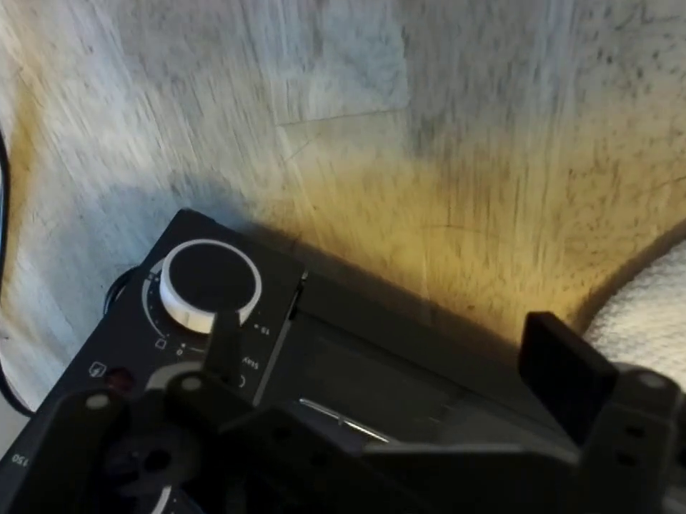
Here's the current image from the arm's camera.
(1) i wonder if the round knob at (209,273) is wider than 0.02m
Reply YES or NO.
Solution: YES
